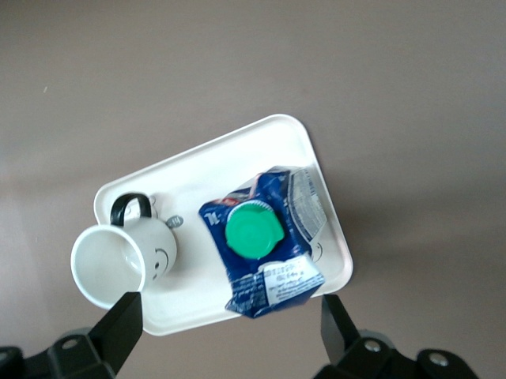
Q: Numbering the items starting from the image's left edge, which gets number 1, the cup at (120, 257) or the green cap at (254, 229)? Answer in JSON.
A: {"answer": "the cup"}
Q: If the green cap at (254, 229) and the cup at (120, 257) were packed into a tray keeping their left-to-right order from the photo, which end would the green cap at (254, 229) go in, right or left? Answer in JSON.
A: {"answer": "right"}
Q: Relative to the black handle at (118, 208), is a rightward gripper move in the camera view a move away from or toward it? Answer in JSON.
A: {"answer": "away from"}
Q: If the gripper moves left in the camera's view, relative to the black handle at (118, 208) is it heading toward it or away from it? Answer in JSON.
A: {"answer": "toward it"}
